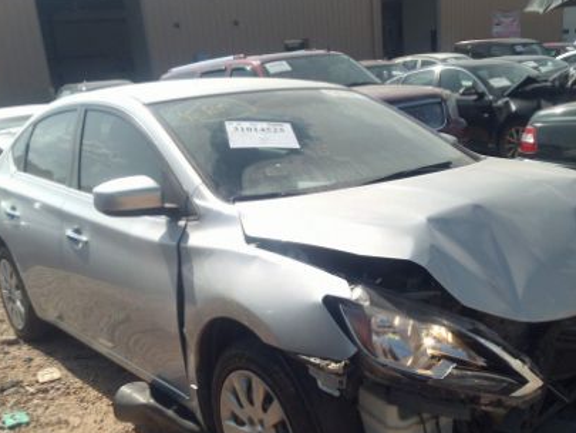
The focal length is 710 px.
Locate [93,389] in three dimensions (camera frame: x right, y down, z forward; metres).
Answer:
(-1.17, 1.04, 4.24)

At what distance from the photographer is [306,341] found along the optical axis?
2.28 meters

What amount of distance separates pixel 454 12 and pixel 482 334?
33.0 m

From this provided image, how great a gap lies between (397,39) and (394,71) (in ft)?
68.6

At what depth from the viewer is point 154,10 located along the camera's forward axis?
85.6 ft

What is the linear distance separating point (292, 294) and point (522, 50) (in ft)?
64.4

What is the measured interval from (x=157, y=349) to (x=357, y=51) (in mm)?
27905

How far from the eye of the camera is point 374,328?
2184mm

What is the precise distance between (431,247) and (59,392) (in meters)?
2.85

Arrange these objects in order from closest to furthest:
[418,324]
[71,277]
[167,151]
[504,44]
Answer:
[418,324] < [167,151] < [71,277] < [504,44]

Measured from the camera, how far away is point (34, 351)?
494cm

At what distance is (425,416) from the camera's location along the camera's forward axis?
2.21 m

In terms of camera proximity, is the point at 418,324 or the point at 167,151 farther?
the point at 167,151

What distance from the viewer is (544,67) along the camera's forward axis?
44.3ft

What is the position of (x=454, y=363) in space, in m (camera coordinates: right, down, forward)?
(0.51, 0.45, 2.10)

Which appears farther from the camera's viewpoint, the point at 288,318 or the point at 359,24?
the point at 359,24

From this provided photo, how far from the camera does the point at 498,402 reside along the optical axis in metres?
2.04

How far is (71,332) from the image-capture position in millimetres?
4165

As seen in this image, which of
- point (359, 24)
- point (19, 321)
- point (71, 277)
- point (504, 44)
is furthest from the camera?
point (359, 24)

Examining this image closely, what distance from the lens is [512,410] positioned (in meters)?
2.20

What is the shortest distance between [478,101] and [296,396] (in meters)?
8.35

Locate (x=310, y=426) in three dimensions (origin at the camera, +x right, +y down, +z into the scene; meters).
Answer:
(0.08, 0.71, 2.35)

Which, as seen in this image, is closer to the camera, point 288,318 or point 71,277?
point 288,318
